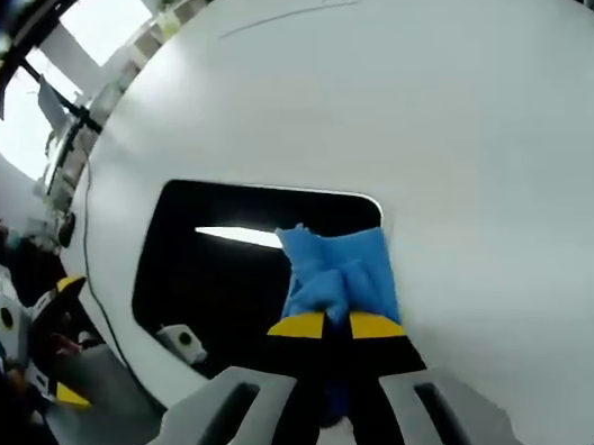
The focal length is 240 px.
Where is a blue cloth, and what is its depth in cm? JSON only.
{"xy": [341, 273], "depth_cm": 10.9}
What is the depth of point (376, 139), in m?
0.172
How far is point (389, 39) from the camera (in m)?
0.219
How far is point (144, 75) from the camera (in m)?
0.478
